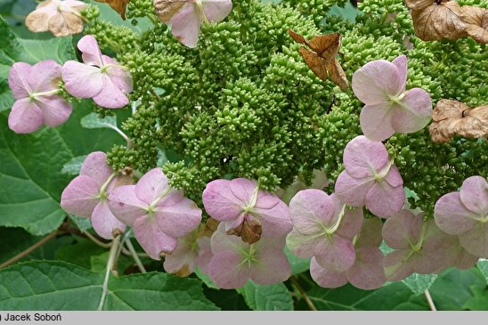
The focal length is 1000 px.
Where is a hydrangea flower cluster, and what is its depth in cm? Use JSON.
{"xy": [367, 134], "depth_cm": 33.8}
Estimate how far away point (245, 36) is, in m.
0.38
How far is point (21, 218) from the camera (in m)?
0.48
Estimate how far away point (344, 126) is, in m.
0.35
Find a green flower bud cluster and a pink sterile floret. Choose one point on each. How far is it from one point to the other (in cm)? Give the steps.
Green flower bud cluster: at (319, 119), depth: about 35.2 cm
Pink sterile floret: at (155, 213), depth: about 36.2 cm
Offset in the image plane: about 6.8 cm
Depth offset = 36.2 - 35.2 = 1.0 cm
Total distance = sqrt(offset in the image plane^2 + depth offset^2) = sqrt(6.8^2 + 1.0^2) = 6.9 cm
